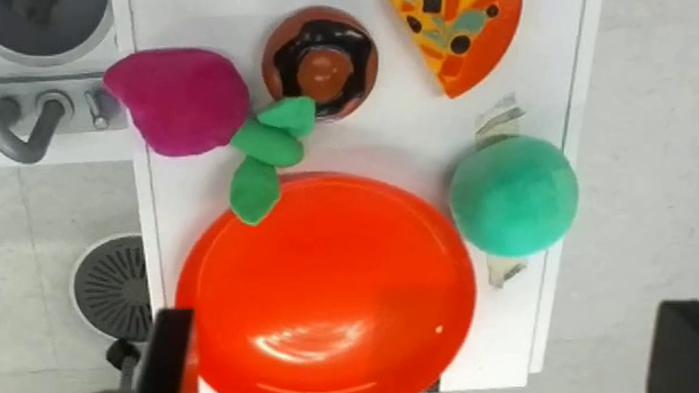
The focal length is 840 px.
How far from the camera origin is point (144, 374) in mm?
126

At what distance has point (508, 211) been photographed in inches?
17.97

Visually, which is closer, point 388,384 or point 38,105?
point 388,384

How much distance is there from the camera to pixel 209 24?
446mm

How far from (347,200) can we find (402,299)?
3.20 inches

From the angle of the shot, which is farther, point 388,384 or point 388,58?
point 388,384

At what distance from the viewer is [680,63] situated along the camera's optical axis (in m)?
1.411

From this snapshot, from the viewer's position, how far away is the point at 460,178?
0.480 metres

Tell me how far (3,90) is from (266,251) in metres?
0.469

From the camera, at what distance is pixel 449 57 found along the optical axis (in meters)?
0.455

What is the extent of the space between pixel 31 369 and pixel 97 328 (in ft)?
0.673

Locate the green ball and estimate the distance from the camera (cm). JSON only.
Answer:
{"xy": [515, 197], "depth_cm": 45.5}

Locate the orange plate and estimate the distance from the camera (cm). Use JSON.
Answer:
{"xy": [328, 291], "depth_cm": 52.8}

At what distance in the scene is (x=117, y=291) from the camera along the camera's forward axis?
1.459 metres

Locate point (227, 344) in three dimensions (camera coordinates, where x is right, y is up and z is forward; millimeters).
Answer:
(-80, -96, 537)

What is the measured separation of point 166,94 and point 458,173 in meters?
0.172

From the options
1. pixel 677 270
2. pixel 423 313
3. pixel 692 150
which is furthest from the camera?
pixel 677 270

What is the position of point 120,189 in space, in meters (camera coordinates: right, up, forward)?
(-0.397, 0.013, 1.423)

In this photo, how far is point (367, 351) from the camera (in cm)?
55.2
